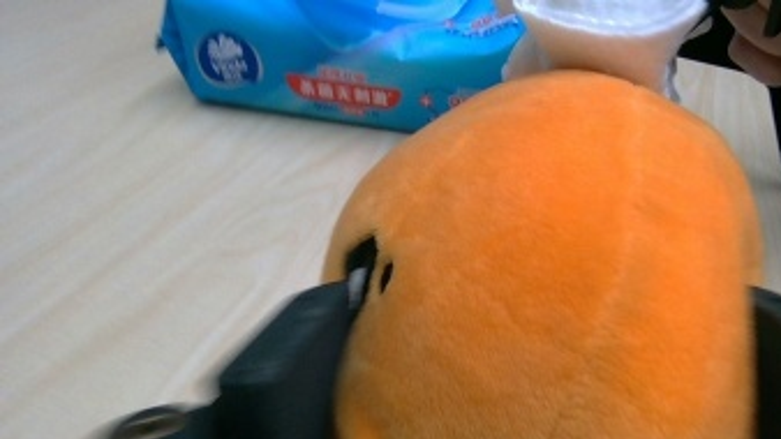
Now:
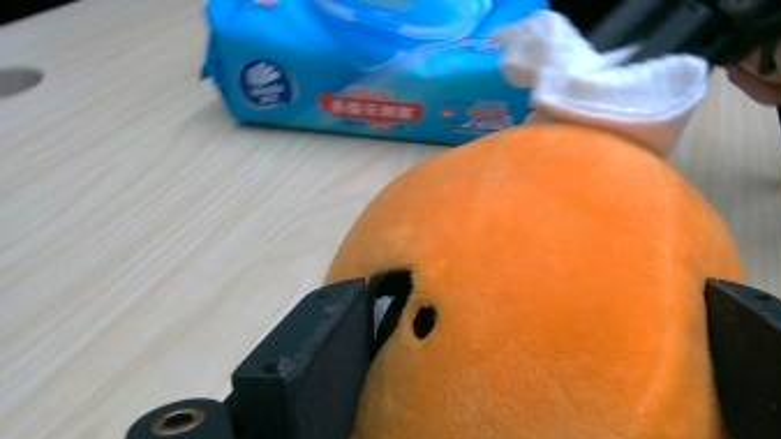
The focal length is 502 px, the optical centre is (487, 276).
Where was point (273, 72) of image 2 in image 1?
[236, 47]
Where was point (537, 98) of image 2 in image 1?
moved
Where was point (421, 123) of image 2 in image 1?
[397, 110]
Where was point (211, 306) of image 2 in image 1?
[151, 304]
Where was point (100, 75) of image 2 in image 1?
[48, 38]
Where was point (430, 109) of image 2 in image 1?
[408, 96]
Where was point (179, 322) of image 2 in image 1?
[113, 322]
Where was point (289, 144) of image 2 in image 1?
[254, 126]
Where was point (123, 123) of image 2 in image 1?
[70, 94]
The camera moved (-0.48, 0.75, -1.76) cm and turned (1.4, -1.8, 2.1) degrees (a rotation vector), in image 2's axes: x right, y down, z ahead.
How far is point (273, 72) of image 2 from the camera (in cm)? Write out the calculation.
Match in image 1: (236, 47)
Lens distortion: small
Without the rotation = (236, 47) rotated by (-1.4, 1.8, -2.1) degrees = (250, 74)
Disparity in x = 250 - 273 = -23 px
Pixels from centre = 250 - 487 = -237 px
Depth = (focal length * move right - pixels from centre * move ahead) / disparity = (502 * (-0.48) - (-237) * (-1.76)) / (-23) = (-240.96 - 417.12) / (-23) = -658.08 / (-23) = 28.6 cm
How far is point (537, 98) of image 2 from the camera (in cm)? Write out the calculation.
Match in image 1: it moved, so can't triangulate
Estimated depth: about 12.3 cm
